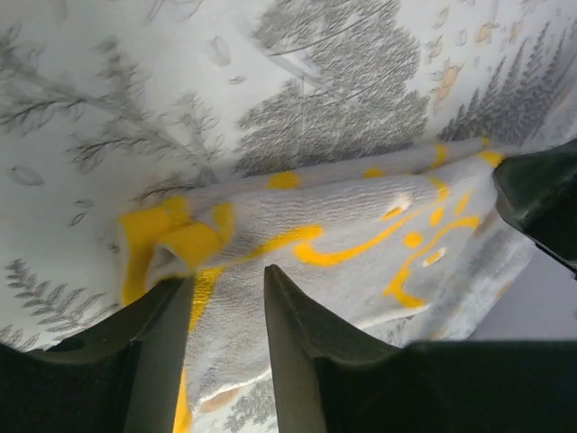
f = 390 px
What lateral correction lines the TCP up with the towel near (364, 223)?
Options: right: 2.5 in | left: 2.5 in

right: 2.5 in

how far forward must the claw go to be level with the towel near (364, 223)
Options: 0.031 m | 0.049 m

0.031 m

